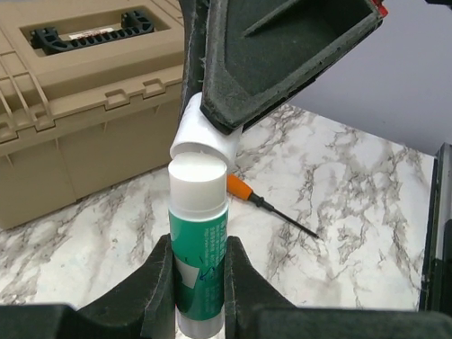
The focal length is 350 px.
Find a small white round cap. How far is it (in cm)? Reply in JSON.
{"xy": [197, 137], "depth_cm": 10.3}
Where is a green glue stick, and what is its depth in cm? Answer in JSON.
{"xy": [197, 175], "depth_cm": 10.0}
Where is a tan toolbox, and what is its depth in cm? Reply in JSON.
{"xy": [43, 126], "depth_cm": 37.9}
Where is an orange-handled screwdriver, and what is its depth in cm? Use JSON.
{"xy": [237, 187], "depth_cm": 56.1}
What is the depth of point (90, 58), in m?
0.396
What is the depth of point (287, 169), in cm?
62.9
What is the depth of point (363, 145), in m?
0.694
